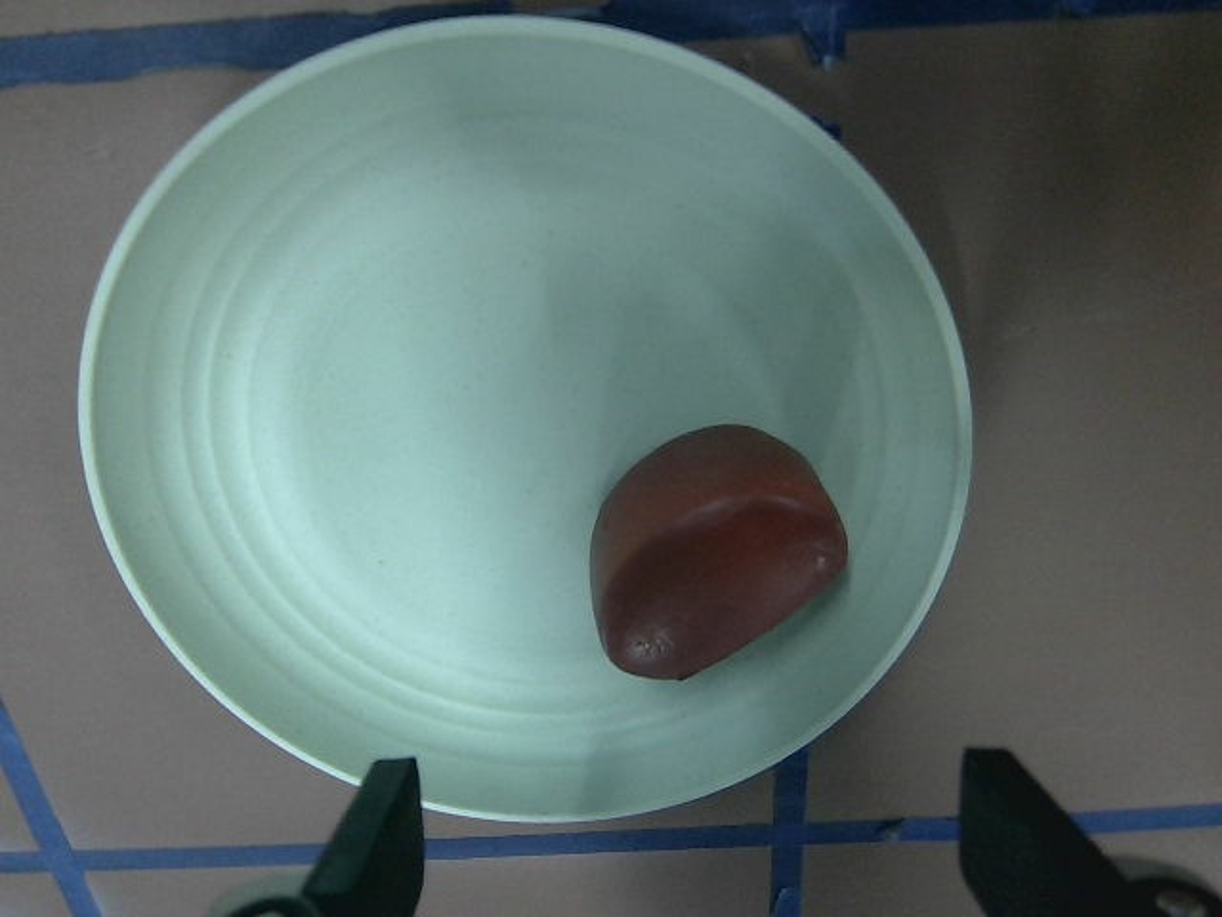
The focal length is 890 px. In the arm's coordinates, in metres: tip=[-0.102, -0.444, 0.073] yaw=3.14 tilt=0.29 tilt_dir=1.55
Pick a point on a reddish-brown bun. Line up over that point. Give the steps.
Reddish-brown bun: at (718, 553)
Going straight down, the gripper lands at: (672, 636)
Gap right in the image ≈ 0.010 m
Gap up in the image ≈ 0.021 m
Image right, in the arm's axes = (cos(yaw), sin(yaw)) = (cos(3.14), sin(3.14)) = (-1.000, 0.002)
Image up, in the arm's axes = (-sin(yaw), cos(yaw)) = (-0.002, -1.000)
Move = gap right × image right + gap up × image up = 0.010 × (-1.000, 0.002) + 0.021 × (-0.002, -1.000) = (-0.010, -0.021) m
Target = tip + move = (-0.102, -0.444) + (-0.010, -0.021) = (-0.112, -0.465) m
Length of the move = √((-0.010)² + (-0.021)²) = 0.023 m
Already lined up (within 0.02 m)? 0.023 ≥ 0.02, so no
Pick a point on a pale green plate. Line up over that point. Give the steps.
Pale green plate: at (289, 384)
Going straight down, the gripper lands at: (672, 636)
Gap right in the image ≈ -0.091 m
Gap up in the image ≈ 0.051 m
Image right, in the arm's axes = (cos(yaw), sin(yaw)) = (cos(3.14), sin(3.14)) = (-1.000, 0.002)
Image up, in the arm's axes = (-sin(yaw), cos(yaw)) = (-0.002, -1.000)
Move = gap right × image right + gap up × image up = -0.091 × (-1.000, 0.002) + 0.051 × (-0.002, -1.000) = (0.091, -0.051) m
Target = tip + move = (-0.102, -0.444) + (0.091, -0.051) = (-0.011, -0.495) m
Length of the move = √(0.091² + (-0.051)²) = 0.104 m
Already lined up (within 0.02 m)? 0.104 ≥ 0.02, so no
